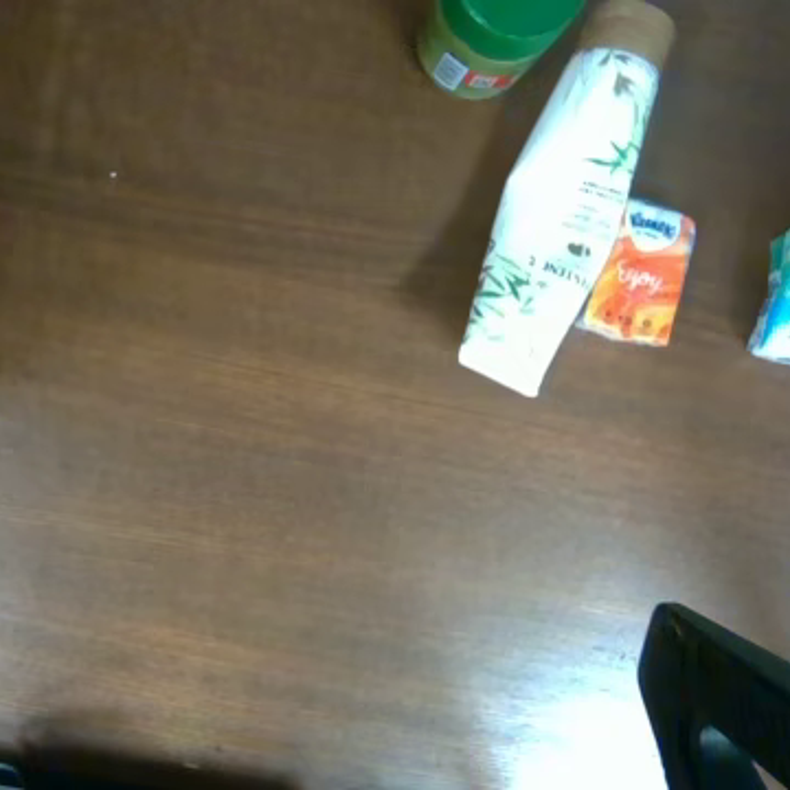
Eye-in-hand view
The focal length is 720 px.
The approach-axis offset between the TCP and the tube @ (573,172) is 33.0 centimeters.
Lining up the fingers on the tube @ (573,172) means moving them 15.0 centimeters to the right and 1.2 centimeters up.
